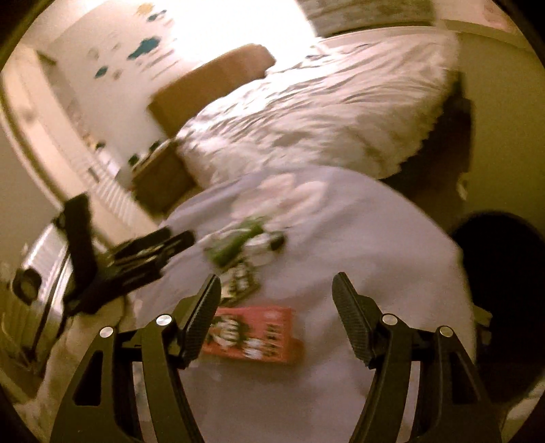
Operator: What's the distance from my viewpoint to the spot at pixel (113,266)?
A: 16.3 cm B: 9.4 cm C: 5.4 cm
Robot: A
Operator: Tell me which of the spot at pixel (228,268) and the spot at pixel (423,311) sits nearer to the lens.
A: the spot at pixel (228,268) B: the spot at pixel (423,311)
Robot: B
Operator: I'd like the distance from the camera to the spot at pixel (217,319).
A: 10.2 cm B: 18.4 cm C: 59.4 cm D: 33.0 cm
Robot: B
Operator: Who's farther from the camera here, the spot at pixel (408,72) or the spot at pixel (313,73)?
A: the spot at pixel (313,73) B: the spot at pixel (408,72)
Robot: A
